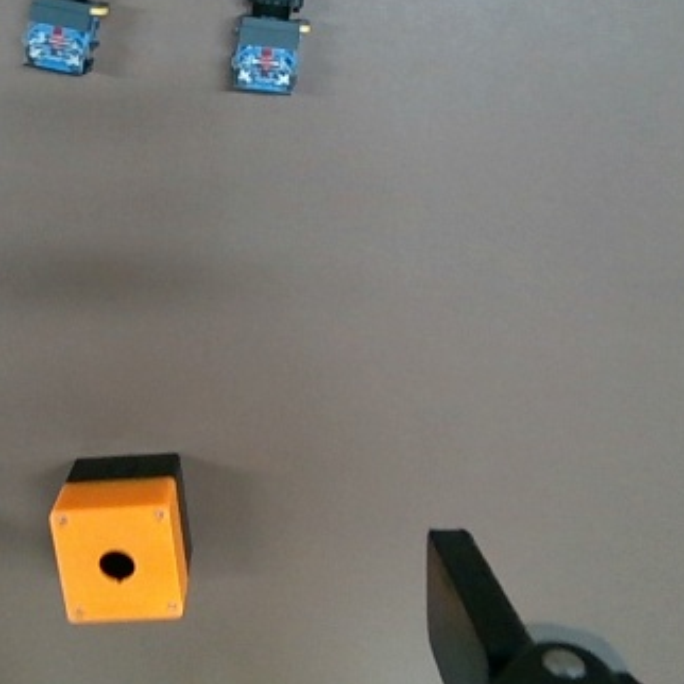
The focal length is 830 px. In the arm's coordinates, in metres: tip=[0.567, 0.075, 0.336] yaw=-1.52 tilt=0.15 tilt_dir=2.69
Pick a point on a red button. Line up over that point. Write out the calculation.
Red button: pixel (270, 22)
Going straight down, the gripper lands at: (258, 207)
Error right in the picture ≈ 0.009 m
Error up in the picture ≈ 0.107 m
Picture right, in the arm's axes = (cos(yaw), sin(yaw)) = (cos(-1.52), sin(-1.52)) = (0.051, -0.999)
Picture up, in the arm's axes = (-sin(yaw), cos(yaw)) = (0.999, 0.051)
Move = error right * picture right + error up * picture up = 0.009 * (0.051, -0.999) + 0.107 * (0.999, 0.051) = (0.107, -0.004) m
New position = tip + move = (0.567, 0.075) + (0.107, -0.004) = (0.674, 0.071) m
Length of the move = sqrt(0.107^2 + (-0.004)^2) = 0.107 m
Lined up before moving (within 0.02 m)? 0.107 >= 0.02, so no
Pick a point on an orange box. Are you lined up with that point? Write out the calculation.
Orange box: pixel (122, 538)
Going straight down, the gripper lands at: (258, 207)
Error right in the picture ≈ -0.080 m
Error up in the picture ≈ -0.188 m
Picture right, in the arm's axes = (cos(yaw), sin(yaw)) = (cos(-1.52), sin(-1.52)) = (0.051, -0.999)
Picture up, in the arm's axes = (-sin(yaw), cos(yaw)) = (0.999, 0.051)
Move = error right * picture right + error up * picture up = -0.080 * (0.051, -0.999) + (-0.188) * (0.999, 0.051) = (-0.192, 0.070) m
New position = tip + move = (0.567, 0.075) + (-0.192, 0.070) = (0.375, 0.145) m
Length of the move = sqrt((-0.192)^2 + 0.070^2) = 0.204 m
Lined up (within 0.02 m)? 0.204 >= 0.02, so no
